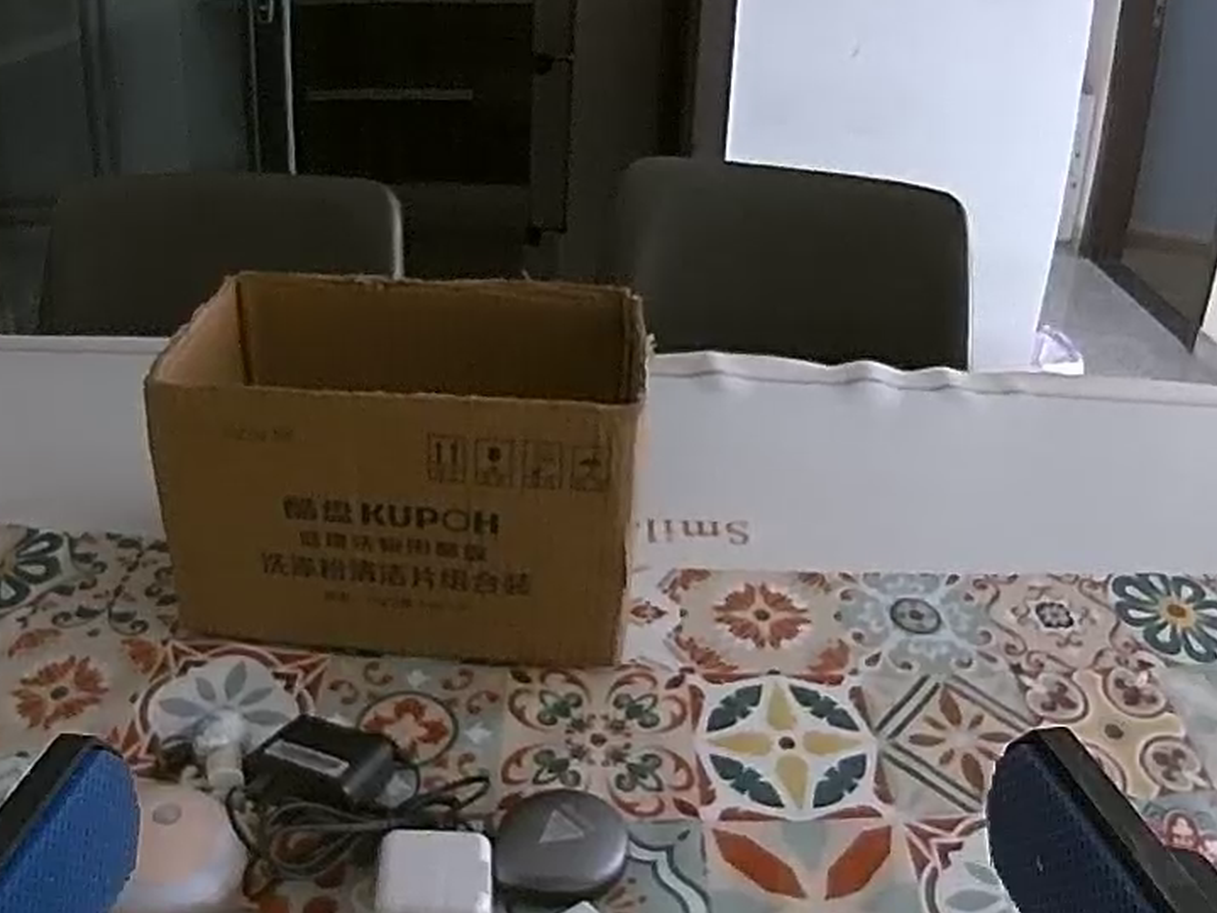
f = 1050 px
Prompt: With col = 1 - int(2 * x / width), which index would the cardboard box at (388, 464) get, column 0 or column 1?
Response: column 1

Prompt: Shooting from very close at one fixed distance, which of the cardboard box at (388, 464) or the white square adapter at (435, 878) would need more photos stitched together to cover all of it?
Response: the cardboard box

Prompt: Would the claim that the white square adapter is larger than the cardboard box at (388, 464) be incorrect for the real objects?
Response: yes

